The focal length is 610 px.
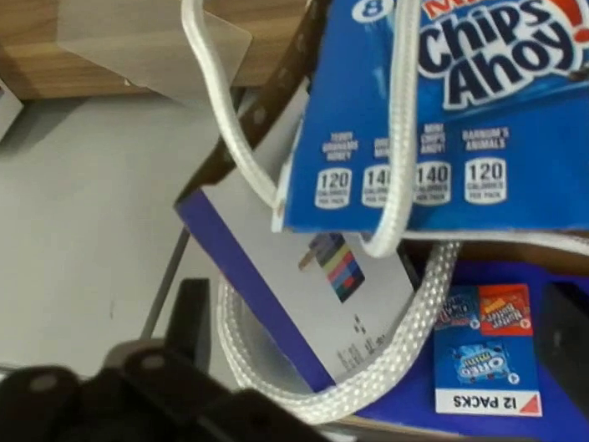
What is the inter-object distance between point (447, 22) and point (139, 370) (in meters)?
0.151

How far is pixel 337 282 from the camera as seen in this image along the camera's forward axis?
24.8cm

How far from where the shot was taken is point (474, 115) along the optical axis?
7.04 inches

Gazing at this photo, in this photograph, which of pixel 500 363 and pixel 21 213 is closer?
pixel 500 363

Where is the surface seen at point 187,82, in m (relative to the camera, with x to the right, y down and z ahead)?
(-0.082, -0.107, 0.466)

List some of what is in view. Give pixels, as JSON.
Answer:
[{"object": "white braided cord", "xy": [403, 163]}]

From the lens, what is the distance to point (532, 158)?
0.165 metres

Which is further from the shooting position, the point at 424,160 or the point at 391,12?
the point at 391,12

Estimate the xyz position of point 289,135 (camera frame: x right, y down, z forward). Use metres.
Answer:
(-0.002, -0.029, 0.209)

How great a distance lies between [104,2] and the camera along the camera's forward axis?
42.0 cm

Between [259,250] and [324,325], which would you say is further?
[324,325]

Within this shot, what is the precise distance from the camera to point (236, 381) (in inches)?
13.43

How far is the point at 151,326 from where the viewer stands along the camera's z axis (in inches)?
14.91

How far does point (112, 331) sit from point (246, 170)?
229 millimetres

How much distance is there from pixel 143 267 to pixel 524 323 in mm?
238

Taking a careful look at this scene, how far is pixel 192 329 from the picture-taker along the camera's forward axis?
129 mm

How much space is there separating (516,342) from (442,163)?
6.38 inches

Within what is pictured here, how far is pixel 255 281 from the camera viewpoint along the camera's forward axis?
0.221 metres
